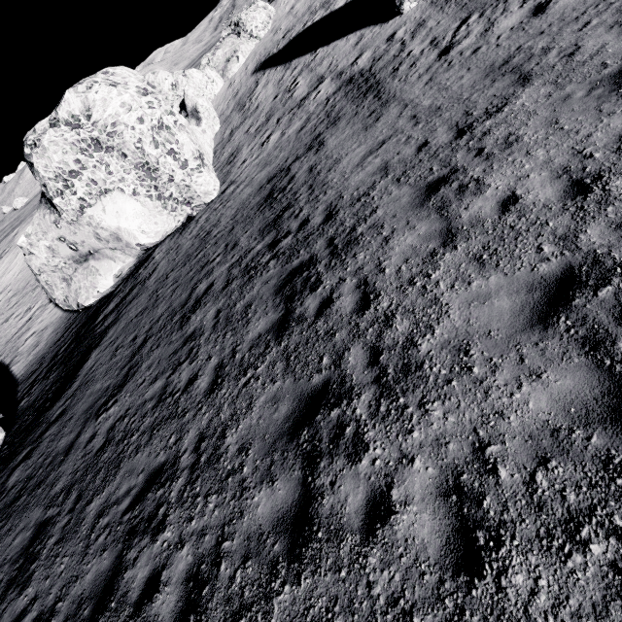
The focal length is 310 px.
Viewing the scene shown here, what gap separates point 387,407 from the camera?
4723 millimetres

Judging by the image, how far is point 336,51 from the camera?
20.4 m

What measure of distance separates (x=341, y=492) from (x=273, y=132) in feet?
64.6

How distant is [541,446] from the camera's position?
3.47m

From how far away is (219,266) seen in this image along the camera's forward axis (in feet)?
39.0

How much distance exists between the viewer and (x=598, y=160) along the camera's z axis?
5.45 meters

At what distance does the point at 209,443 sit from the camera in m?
6.35

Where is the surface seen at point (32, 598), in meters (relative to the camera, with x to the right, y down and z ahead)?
(-5.74, 5.92, 6.41)

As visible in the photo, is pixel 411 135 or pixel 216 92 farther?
pixel 216 92

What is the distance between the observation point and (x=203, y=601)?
14.5ft

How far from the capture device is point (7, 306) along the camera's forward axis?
36438 mm

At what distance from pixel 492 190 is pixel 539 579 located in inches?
247

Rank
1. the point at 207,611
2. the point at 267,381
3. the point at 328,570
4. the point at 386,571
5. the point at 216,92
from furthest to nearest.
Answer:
the point at 216,92 > the point at 267,381 > the point at 207,611 > the point at 328,570 > the point at 386,571

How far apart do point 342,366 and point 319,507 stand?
223cm

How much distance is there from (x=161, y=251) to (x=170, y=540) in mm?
16317

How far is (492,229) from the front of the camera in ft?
18.9

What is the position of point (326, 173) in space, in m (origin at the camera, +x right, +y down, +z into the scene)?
(0.56, -5.10, 11.54)

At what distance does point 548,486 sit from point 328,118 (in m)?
16.5

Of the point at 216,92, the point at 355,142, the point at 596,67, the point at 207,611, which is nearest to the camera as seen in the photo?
the point at 207,611

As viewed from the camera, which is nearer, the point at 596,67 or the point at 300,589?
the point at 300,589

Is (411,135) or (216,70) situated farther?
(216,70)

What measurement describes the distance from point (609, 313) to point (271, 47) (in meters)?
35.3

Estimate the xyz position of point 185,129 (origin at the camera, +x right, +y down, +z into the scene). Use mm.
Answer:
(-6513, -9380, 16094)
